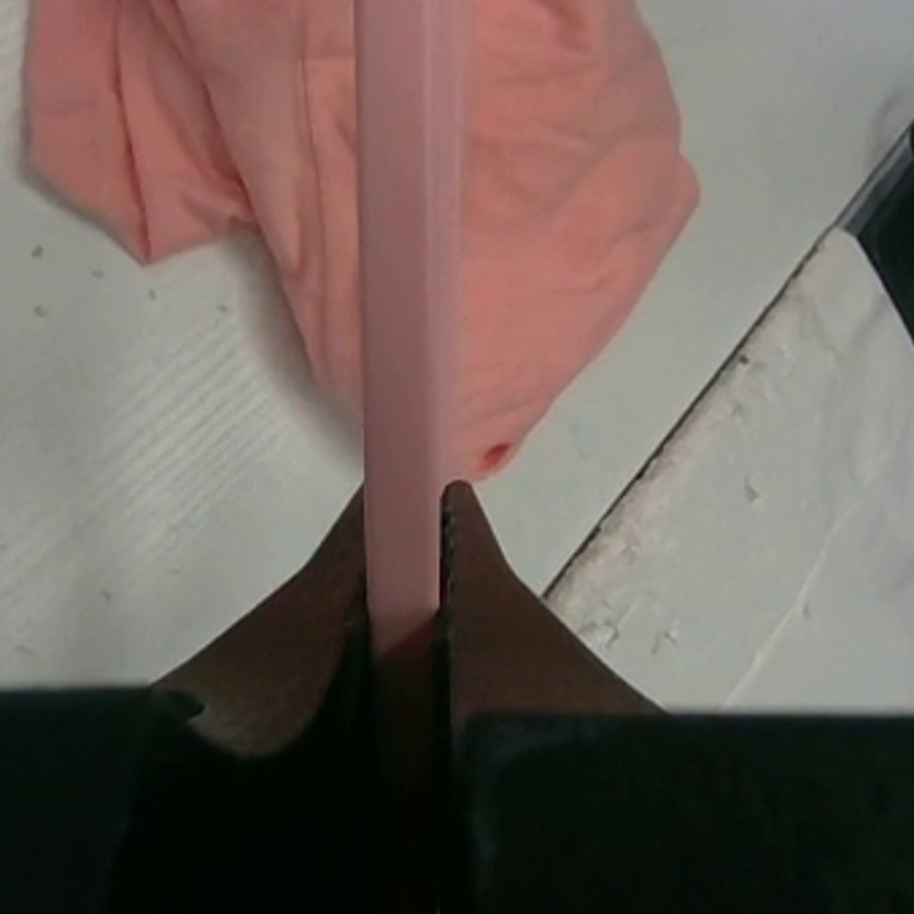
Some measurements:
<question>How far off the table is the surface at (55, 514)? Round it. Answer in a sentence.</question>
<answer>Its height is 0 cm.</answer>
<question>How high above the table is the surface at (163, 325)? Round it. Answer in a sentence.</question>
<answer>Its height is 0 cm.</answer>
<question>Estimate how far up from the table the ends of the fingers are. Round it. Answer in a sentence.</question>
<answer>I'd estimate 16 cm.</answer>
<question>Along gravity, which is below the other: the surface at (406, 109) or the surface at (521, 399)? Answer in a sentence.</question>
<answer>The surface at (521, 399) is lower.</answer>
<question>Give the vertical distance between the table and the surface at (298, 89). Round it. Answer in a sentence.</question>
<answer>It's 4 cm up.</answer>
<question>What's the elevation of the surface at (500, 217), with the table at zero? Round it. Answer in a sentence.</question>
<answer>It's 3 cm up.</answer>
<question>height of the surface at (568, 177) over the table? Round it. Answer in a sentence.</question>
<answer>It's 4 cm up.</answer>
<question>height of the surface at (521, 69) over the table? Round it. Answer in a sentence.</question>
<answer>It's 5 cm up.</answer>
